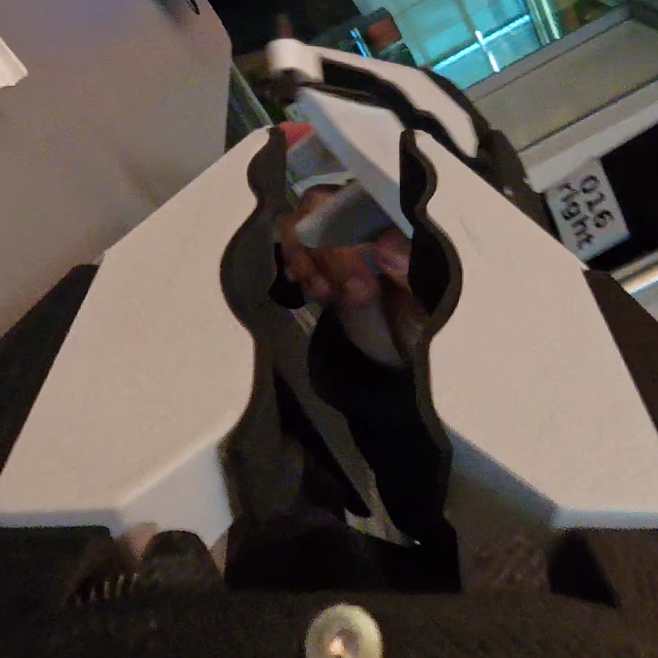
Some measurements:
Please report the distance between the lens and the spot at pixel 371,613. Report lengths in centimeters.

The spot at pixel 371,613 appears at a camera distance of 5.8 cm.

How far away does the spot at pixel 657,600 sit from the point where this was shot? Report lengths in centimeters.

Along the camera's viewing axis, the spot at pixel 657,600 is 6.2 cm out.

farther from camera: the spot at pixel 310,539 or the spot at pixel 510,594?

Checking the spot at pixel 310,539 against the spot at pixel 510,594, the farther from the camera turns out to be the spot at pixel 310,539.

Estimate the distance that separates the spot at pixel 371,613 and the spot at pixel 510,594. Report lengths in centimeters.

A straight line from the spot at pixel 371,613 to the spot at pixel 510,594 would be 1.3 cm long.

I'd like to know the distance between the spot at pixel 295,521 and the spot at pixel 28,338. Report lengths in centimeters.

A straight line from the spot at pixel 295,521 to the spot at pixel 28,338 would be 20.0 cm long.

